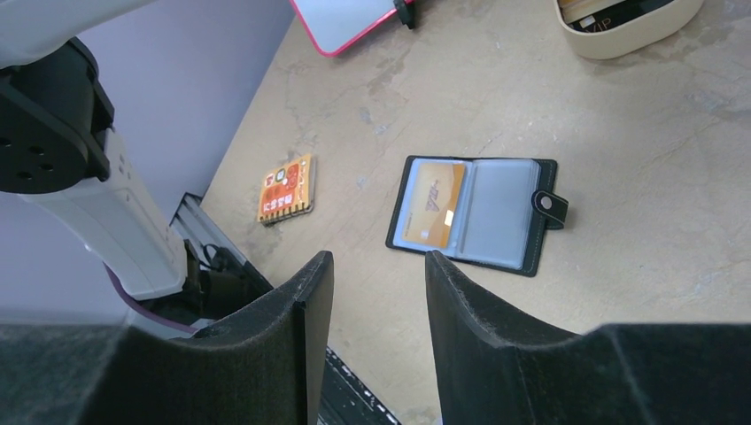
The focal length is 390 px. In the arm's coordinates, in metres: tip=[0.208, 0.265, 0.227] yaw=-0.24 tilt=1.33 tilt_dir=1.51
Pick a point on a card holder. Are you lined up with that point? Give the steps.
Card holder: pixel (504, 208)
Where the gripper would land, going straight down: (538, 316)
Offset right in the image ≈ -0.013 m
Offset up in the image ≈ 0.095 m
Image right, in the arm's axes = (cos(yaw), sin(yaw)) = (cos(-0.24), sin(-0.24)) = (0.971, -0.238)
Image up, in the arm's axes = (-sin(yaw), cos(yaw)) = (0.238, 0.971)
Move = offset right · image right + offset up · image up = -0.013 · (0.971, -0.238) + 0.095 · (0.238, 0.971) = (0.010, 0.095) m
Target = tip + move = (0.208, 0.265) + (0.010, 0.095) = (0.218, 0.360) m
Distance to move = √(0.010² + 0.095²) = 0.096 m
Lined up (within 0.02 m)? 0.096 ≥ 0.02, so no
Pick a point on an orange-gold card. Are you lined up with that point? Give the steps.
Orange-gold card: pixel (439, 177)
Where the gripper would land, going straight down: (538, 316)
Offset right in the image ≈ -0.073 m
Offset up in the image ≈ 0.143 m
Image right, in the arm's axes = (cos(yaw), sin(yaw)) = (cos(-0.24), sin(-0.24)) = (0.971, -0.238)
Image up, in the arm's axes = (-sin(yaw), cos(yaw)) = (0.238, 0.971)
Move = offset right · image right + offset up · image up = -0.073 · (0.971, -0.238) + 0.143 · (0.238, 0.971) = (-0.037, 0.156) m
Target = tip + move = (0.208, 0.265) + (-0.037, 0.156) = (0.171, 0.421) m
Distance to move = √((-0.037)² + 0.156²) = 0.160 m
Lined up (within 0.02 m)? 0.160 ≥ 0.02, so no
